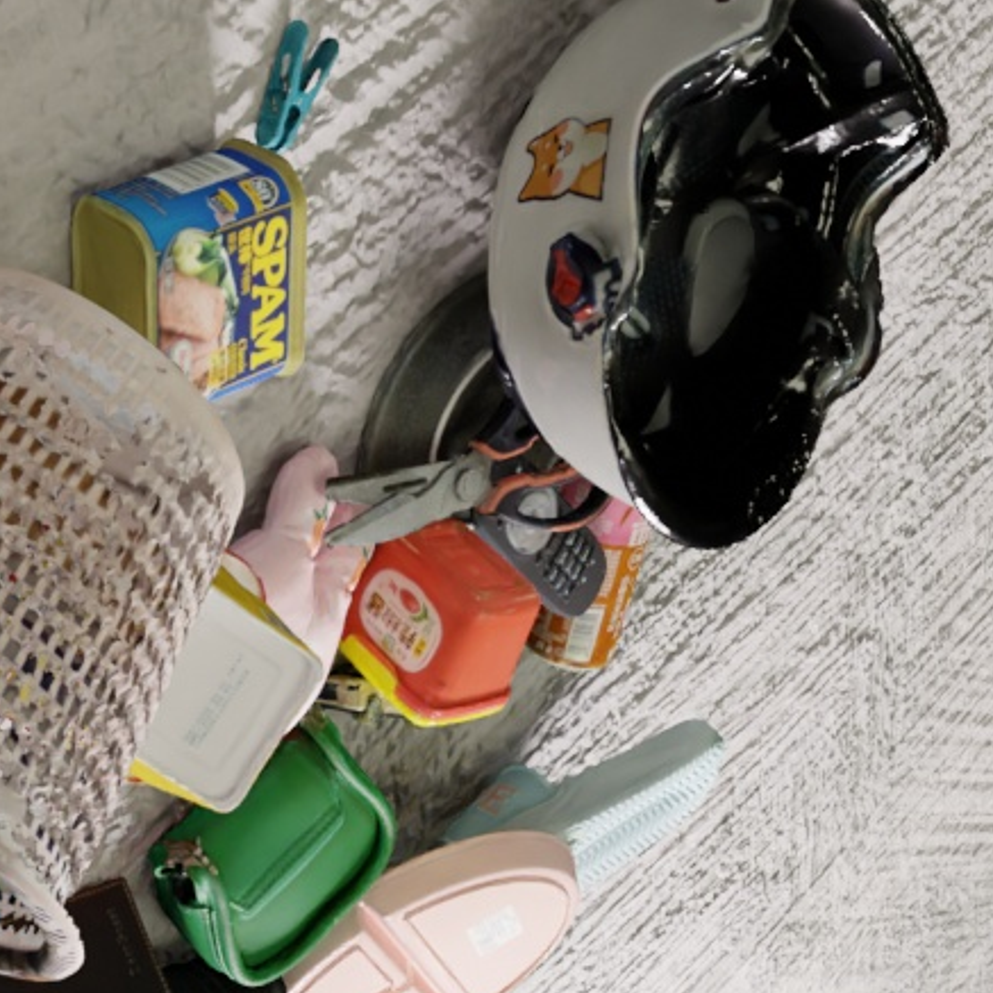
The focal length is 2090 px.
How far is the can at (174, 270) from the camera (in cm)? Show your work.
Opposite edges: (217, 147), (217, 401)
Actual size ≈ 10.5 cm
Size in the image = 401 - 147 = 254 px
Depth = focal length · actual size / size in the image = 2090 · 10.5 / 254 = 86.4 cm
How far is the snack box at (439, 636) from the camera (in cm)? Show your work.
Opposite edges: (441, 522), (439, 727)
Actual size ≈ 10.6 cm
Size in the image = √((441 - 439)² + (727 - 522)²) = 205 px
Depth = focal length · actual size / size in the image = 2090 · 10.6 / 205 = 108.1 cm
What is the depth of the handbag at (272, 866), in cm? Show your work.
Opposite edges: (184, 940), (379, 786)
Actual size ≈ 12.9 cm
Size in the image = √((379 - 184)² + (940 - 786)²) = 248 px
Depth = focal length · actual size / size in the image = 2090 · 12.9 / 248 = 108.7 cm
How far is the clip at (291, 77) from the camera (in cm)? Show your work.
Opposite edges: (311, 29), (259, 147)
Actual size ≈ 5.5 cm
Size in the image = √((311 - 259)² + (147 - 29)²) = 129 px
Depth = focal length · actual size / size in the image = 2090 · 5.5 / 129 = 89.1 cm
